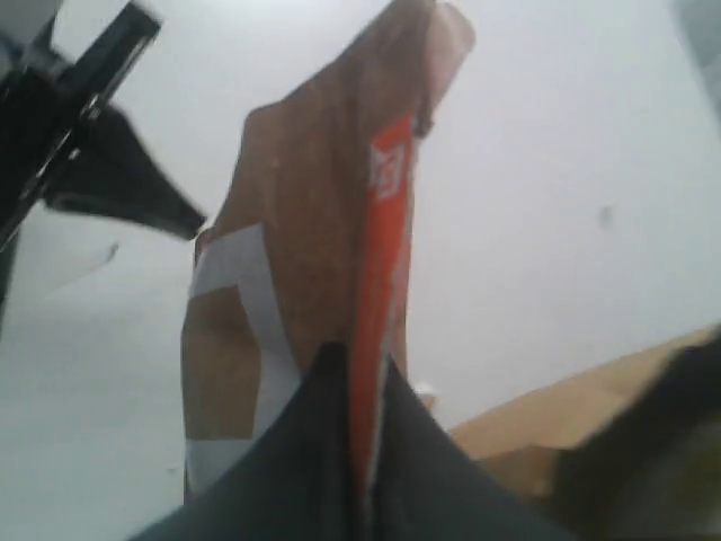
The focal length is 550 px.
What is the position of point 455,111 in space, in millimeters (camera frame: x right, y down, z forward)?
(109, -153, 622)

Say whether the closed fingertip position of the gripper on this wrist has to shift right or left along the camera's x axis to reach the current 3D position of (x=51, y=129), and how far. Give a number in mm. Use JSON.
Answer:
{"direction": "left", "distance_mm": 140}

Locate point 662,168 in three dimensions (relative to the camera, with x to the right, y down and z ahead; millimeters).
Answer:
(359, -93, 661)

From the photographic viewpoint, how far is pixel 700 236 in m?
0.624

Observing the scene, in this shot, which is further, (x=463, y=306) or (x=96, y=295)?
(x=463, y=306)

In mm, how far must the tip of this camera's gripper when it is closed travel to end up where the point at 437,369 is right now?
365

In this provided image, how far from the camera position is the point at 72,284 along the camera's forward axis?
1.410 feet

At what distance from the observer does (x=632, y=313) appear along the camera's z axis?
0.548 m

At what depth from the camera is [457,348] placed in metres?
0.485

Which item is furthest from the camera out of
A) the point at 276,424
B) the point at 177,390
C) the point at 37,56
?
the point at 177,390

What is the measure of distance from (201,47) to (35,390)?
0.363 metres

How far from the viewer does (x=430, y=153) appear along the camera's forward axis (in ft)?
1.918

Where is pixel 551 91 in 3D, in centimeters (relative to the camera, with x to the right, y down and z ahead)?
(23.4, -18.9, 67.7)

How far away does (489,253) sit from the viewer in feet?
1.780

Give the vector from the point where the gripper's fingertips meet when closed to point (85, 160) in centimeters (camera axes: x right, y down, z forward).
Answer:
(-13.3, -7.4, 15.3)

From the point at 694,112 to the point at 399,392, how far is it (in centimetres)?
78.9

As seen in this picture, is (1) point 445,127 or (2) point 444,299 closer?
(2) point 444,299

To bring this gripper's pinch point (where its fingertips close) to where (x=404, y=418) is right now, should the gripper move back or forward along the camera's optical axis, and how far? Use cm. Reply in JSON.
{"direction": "back", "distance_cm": 3.3}

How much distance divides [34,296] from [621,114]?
65.7cm

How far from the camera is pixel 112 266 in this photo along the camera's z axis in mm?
444

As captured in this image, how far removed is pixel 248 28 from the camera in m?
0.608

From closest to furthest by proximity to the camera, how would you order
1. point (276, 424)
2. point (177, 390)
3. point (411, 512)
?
point (411, 512) < point (276, 424) < point (177, 390)

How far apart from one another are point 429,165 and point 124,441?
0.374 meters

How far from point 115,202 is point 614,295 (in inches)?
18.44

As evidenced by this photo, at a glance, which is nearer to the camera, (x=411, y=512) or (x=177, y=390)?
(x=411, y=512)

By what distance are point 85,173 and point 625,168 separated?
580 mm

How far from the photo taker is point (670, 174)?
660 millimetres
